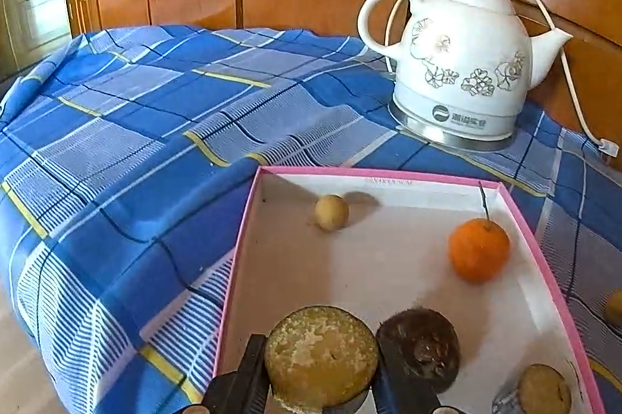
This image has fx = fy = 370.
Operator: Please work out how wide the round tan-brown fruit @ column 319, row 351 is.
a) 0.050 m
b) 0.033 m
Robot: b) 0.033 m
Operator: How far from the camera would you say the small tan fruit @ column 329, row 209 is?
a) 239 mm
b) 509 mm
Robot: a) 239 mm
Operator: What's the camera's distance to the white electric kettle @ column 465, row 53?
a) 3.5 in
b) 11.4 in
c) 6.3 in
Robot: b) 11.4 in
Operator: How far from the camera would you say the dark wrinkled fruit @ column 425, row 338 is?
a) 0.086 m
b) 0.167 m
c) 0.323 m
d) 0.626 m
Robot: b) 0.167 m
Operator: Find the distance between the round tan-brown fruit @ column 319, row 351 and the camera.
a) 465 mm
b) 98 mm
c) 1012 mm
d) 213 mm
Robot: b) 98 mm
